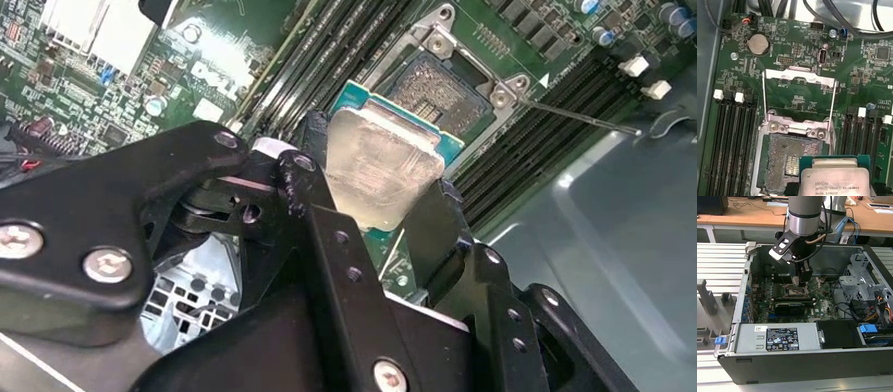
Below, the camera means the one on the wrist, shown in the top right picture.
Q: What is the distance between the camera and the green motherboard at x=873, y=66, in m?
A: 0.241 m
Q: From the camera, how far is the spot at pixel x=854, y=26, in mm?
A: 256 mm
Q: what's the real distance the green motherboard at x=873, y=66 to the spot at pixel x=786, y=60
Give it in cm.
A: 8.7 cm
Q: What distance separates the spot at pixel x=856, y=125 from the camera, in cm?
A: 23.6 cm
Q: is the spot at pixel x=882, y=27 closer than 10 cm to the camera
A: No
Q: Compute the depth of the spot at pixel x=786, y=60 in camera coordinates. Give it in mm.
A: 252 mm
